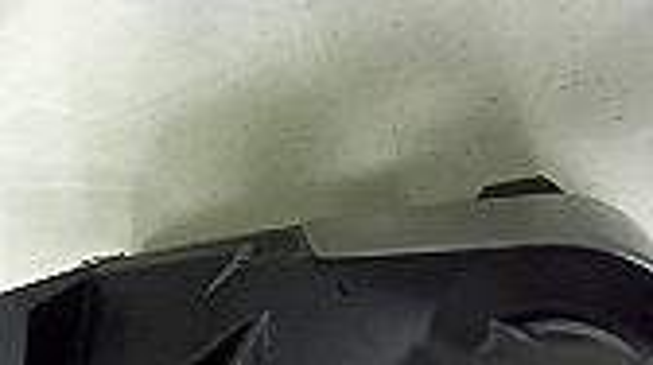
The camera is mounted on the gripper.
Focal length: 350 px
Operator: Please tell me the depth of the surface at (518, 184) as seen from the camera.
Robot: Measured from the camera, the surface at (518, 184) is 13 in away.
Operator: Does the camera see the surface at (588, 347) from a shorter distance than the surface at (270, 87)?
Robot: yes
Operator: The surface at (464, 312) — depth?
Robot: Seen from the camera, the surface at (464, 312) lies at a depth of 6 in.
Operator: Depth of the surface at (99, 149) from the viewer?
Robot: The range from the camera to the surface at (99, 149) is 27 in.
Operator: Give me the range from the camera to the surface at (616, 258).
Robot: The camera sees the surface at (616, 258) at a depth of 5 in.
